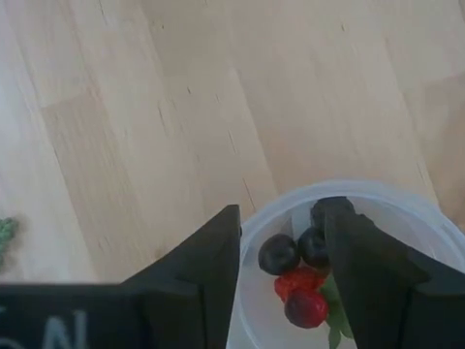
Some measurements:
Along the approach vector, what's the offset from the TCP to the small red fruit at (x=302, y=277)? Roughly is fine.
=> Approximately 5 centimetres.
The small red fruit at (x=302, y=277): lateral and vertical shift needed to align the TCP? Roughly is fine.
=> That's 1 centimetre right and 6 centimetres down.
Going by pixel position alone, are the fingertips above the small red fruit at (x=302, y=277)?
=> Yes.
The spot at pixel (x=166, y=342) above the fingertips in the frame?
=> No.
